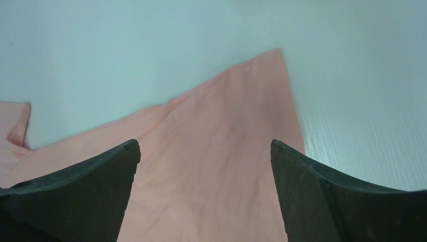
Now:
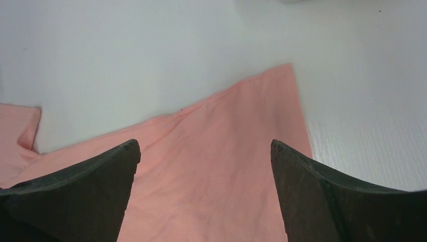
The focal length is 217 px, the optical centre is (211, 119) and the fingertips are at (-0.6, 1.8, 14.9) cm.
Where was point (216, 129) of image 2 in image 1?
[207, 118]
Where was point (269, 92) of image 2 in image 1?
[259, 79]
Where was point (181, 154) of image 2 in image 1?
[173, 144]
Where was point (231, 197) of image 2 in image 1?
[224, 186]
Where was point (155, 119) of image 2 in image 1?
[145, 110]
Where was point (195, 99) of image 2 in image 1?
[184, 88]
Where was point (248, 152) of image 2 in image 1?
[240, 139]
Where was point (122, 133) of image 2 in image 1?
[112, 125]
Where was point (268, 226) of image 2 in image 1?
[261, 213]
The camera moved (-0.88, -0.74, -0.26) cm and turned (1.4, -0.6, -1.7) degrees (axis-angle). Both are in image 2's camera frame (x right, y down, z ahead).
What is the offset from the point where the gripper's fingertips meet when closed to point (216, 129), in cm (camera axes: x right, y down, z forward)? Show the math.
In image 1: (207, 118)
Lens distortion: small
Without the rotation = (207, 118) rotated by (-1.4, 0.6, 1.7) degrees = (209, 123)
Shift in x = 209 − 216 = -7 px, too small to triangulate
Depth by eye ≈ 26.5 cm
Right of the camera = (x − centre x) × depth / focal length = (216 − 211) × 26.5 / 217 = 0.6 cm
Down from the camera = (y − centre y) × depth / focal length = (129 − 119) × 26.5 / 217 = 1.2 cm
From the fingertips = (right, down, depth) − fingertips = (0.6, 1.2, 26.5) − (-0.6, 1.8, 14.9) = (1.2, -0.6, 11.6) cm
Is that point where the fingertips would close? no
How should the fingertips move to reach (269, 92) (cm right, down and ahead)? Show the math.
In image 1: (259, 79)
Lens distortion: small
Without the rotation = (259, 79) rotated by (-1.4, 0.6, 1.7) degrees = (262, 86)
Shift in x = 262 − 269 = -7 px, too small to triangulate
Depth by eye ≈ 25.1 cm
Right of the camera = (x − centre x) × depth / focal length = (269 − 211) × 25.1 / 217 = 6.7 cm
Down from the camera = (y − centre y) × depth / focal length = (92 − 119) × 25.1 / 217 = -3.1 cm
From the fingertips = (right, down, depth) − fingertips = (6.7, -3.1, 25.1) − (-0.6, 1.8, 14.9) = (7.3, -4.9, 10.2) cm
Is that point where the fingertips would close? no
